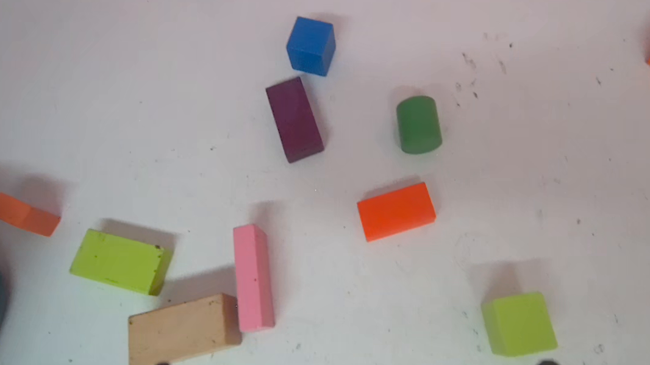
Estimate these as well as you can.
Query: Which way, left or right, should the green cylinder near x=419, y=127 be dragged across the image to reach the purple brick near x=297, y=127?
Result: Left.
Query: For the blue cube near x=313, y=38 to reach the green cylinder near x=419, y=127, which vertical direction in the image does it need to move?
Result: Down.
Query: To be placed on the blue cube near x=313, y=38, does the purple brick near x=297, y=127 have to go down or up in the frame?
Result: Up.
